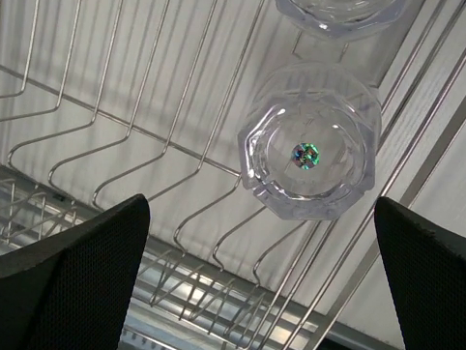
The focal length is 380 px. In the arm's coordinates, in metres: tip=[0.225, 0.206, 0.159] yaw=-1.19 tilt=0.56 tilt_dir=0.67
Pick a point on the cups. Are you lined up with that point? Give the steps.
Cups: pixel (342, 91)
Going straight down, the gripper lands at: (273, 171)
Error right in the image ≈ 0.030 m
Error up in the image ≈ 0.039 m
Image right, in the arm's axes = (cos(yaw), sin(yaw)) = (cos(-1.19), sin(-1.19)) = (0.372, -0.928)
Image up, in the arm's axes = (-sin(yaw), cos(yaw)) = (0.928, 0.372)
Move = error right × image right + error up × image up = 0.030 × (0.372, -0.928) + 0.039 × (0.928, 0.372) = (0.047, -0.013) m
New position = tip + move = (0.225, 0.206) + (0.047, -0.013) = (0.272, 0.193) m
Distance to move = √(0.047² + (-0.013)²) = 0.049 m
Lined up (within 0.02 m)? 0.049 ≥ 0.02, so no
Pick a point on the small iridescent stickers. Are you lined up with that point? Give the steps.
Small iridescent stickers: pixel (305, 155)
Going straight down, the gripper lands at: (273, 171)
Error right in the image ≈ 0.014 m
Error up in the image ≈ 0.009 m
Image right, in the arm's axes = (cos(yaw), sin(yaw)) = (cos(-1.19), sin(-1.19)) = (0.372, -0.928)
Image up, in the arm's axes = (-sin(yaw), cos(yaw)) = (0.928, 0.372)
Move = error right × image right + error up × image up = 0.014 × (0.372, -0.928) + 0.009 × (0.928, 0.372) = (0.014, -0.010) m
New position = tip + move = (0.225, 0.206) + (0.014, -0.010) = (0.239, 0.196) m
Distance to move = √(0.014² + (-0.010)²) = 0.017 m
Lined up (within 0.02 m)? 0.017 < 0.02, so yes
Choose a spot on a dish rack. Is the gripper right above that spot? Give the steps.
Dish rack: pixel (72, 120)
Going straight down, the gripper lands at: (273, 171)
Error right in the image ≈ -0.189 m
Error up in the image ≈ -0.010 m (measured parallel to the ground, though from here the point appears above the landing spot)
Image right, in the arm's axes = (cos(yaw), sin(yaw)) = (cos(-1.19), sin(-1.19)) = (0.372, -0.928)
Image up, in the arm's axes = (-sin(yaw), cos(yaw)) = (0.928, 0.372)
Move = error right × image right + error up × image up = -0.189 × (0.372, -0.928) + (-0.010) × (0.928, 0.372) = (-0.080, 0.172) m
New position = tip + move = (0.225, 0.206) + (-0.080, 0.172) = (0.145, 0.378) m
Distance to move = √((-0.080)² + 0.172²) = 0.190 m
Lined up (within 0.02 m)? 0.190 ≥ 0.02, so no
